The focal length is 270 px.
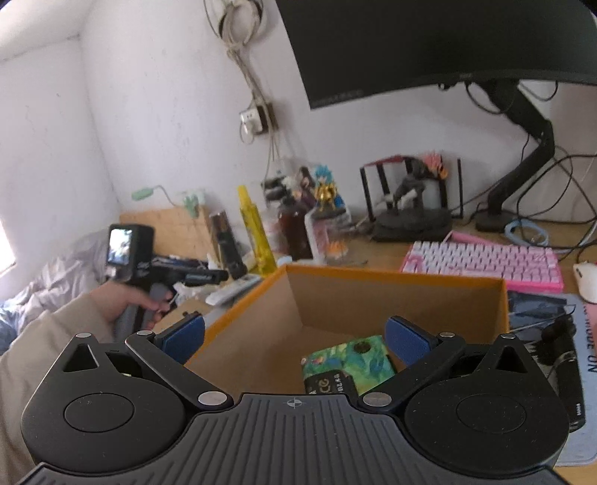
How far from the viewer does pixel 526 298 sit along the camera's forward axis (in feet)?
1.028

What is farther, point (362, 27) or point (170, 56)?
point (170, 56)

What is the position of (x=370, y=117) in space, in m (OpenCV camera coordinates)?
(0.197, -0.341, 0.655)

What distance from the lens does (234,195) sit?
1.120 meters

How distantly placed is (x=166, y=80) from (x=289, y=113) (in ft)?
2.381

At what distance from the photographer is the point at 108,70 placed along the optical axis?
1.313 metres

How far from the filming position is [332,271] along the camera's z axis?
340 mm

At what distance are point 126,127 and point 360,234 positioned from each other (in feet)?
5.375

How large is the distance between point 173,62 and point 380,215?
1.086 metres

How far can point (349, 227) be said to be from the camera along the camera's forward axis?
72.5 centimetres

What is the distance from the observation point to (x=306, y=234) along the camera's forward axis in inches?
24.06

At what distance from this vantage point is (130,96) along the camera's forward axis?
4.169 feet

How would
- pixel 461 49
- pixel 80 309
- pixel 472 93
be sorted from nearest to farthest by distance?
pixel 80 309
pixel 461 49
pixel 472 93

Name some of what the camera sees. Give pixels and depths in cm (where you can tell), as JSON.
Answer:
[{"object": "pink keyboard", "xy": [485, 261], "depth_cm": 39.7}, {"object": "white mouse", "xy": [588, 282]}, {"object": "orange cardboard box", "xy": [373, 284], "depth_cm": 31.4}, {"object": "remote", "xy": [233, 289], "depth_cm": 56.8}]

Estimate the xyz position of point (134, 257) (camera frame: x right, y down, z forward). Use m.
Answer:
(-0.184, 0.010, 0.284)

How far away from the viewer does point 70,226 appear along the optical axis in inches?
69.05

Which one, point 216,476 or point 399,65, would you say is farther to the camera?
point 399,65

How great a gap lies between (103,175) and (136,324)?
234.0 centimetres
